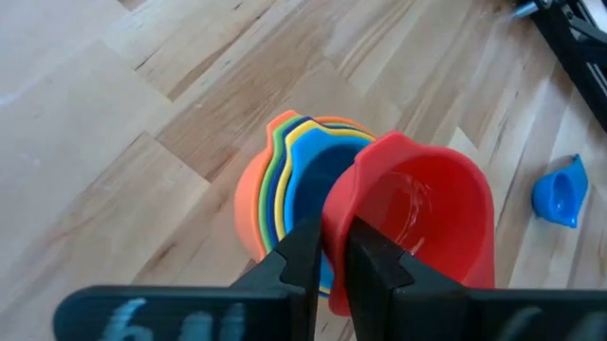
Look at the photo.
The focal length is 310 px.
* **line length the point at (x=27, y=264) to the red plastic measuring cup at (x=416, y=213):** 17.0 cm
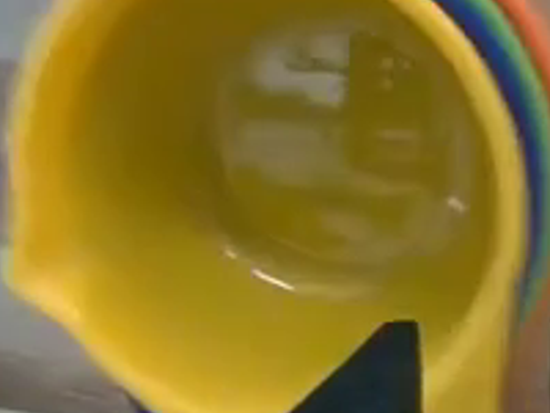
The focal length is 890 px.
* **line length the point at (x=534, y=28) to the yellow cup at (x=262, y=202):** 6.0 cm
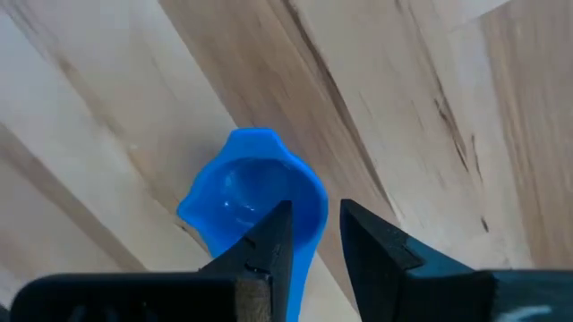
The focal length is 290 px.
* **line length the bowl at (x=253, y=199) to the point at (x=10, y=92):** 11.2 cm
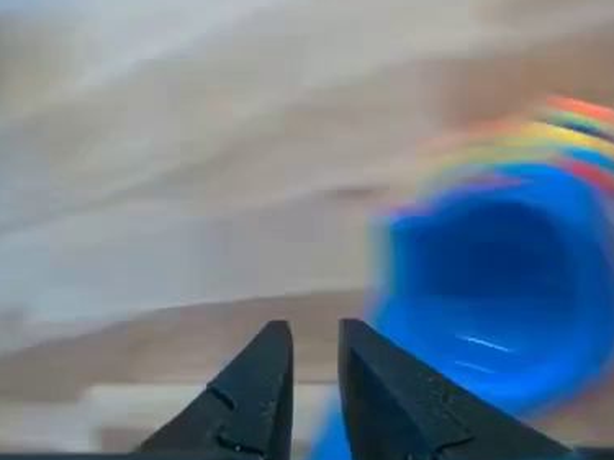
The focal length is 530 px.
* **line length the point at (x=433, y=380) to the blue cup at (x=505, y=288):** 7.7 cm
